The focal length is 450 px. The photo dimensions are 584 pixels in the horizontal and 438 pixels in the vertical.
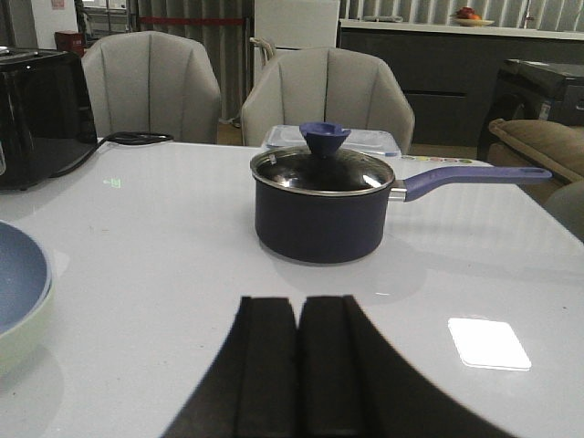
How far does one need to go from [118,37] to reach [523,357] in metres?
1.49

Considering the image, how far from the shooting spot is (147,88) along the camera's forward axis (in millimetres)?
1531

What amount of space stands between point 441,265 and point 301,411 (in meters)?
0.47

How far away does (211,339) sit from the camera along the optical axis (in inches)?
15.11

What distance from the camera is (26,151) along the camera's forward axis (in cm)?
62.8

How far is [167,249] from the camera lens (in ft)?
1.71

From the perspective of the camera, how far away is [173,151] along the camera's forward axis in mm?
858

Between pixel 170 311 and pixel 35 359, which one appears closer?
pixel 35 359

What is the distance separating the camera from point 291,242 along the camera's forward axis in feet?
1.64

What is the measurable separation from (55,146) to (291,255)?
43.2 centimetres

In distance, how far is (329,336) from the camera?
3.88 inches

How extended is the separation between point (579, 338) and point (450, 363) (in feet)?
0.45

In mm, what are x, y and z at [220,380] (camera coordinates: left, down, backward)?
(13, 32, -83)

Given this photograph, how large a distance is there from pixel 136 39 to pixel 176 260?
1.22 meters

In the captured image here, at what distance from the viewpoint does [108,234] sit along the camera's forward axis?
0.55 m

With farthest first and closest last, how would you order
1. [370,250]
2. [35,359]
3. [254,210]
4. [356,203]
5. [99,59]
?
[99,59] → [254,210] → [370,250] → [356,203] → [35,359]

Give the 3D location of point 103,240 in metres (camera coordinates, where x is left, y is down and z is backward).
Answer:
(0.219, 0.038, -0.535)

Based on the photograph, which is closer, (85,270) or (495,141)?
(85,270)

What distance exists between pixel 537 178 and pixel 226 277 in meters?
0.36

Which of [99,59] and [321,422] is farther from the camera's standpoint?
[99,59]

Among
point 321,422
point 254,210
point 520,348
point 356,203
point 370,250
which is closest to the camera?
point 321,422

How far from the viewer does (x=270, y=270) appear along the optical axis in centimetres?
49.0

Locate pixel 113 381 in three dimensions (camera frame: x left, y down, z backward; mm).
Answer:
(131, 129, -338)
